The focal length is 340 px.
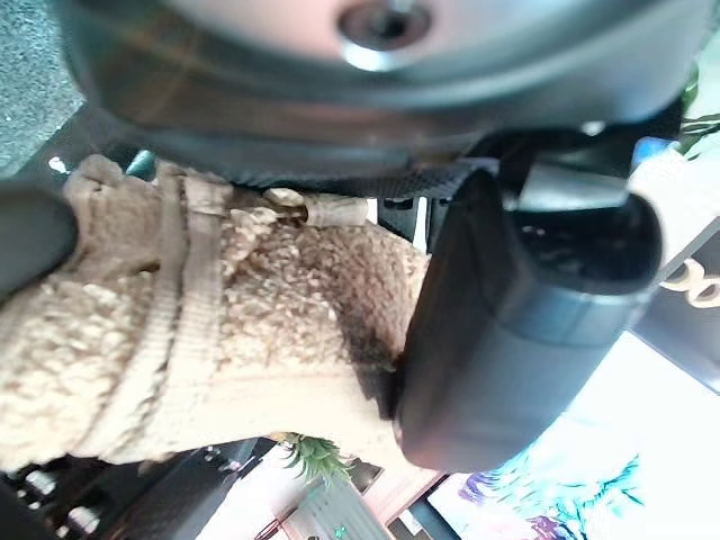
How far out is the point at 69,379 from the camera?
0.066 m

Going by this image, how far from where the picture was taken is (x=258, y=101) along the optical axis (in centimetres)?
5.4

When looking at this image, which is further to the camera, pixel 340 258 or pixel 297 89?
pixel 340 258

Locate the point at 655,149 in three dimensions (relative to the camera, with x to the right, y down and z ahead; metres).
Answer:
(0.045, -0.022, 0.055)

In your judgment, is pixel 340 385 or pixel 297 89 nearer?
pixel 297 89

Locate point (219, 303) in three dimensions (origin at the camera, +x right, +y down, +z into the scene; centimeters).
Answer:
(-3.4, 0.4, 7.4)

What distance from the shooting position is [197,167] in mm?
71

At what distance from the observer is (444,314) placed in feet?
0.212

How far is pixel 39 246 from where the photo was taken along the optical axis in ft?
0.211

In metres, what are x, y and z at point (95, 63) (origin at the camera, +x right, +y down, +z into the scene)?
(-0.041, -0.032, 0.048)

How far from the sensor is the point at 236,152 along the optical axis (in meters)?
0.064

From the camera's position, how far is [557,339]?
53mm

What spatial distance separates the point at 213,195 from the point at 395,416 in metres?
0.070

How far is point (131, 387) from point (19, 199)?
4.0cm

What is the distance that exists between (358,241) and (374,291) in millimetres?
14

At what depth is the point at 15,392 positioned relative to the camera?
6.2cm

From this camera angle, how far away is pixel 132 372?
6.9cm

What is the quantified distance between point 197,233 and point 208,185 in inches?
0.44

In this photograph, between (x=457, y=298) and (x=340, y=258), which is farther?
(x=340, y=258)

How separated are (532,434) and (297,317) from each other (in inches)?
2.22

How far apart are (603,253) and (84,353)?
0.316ft
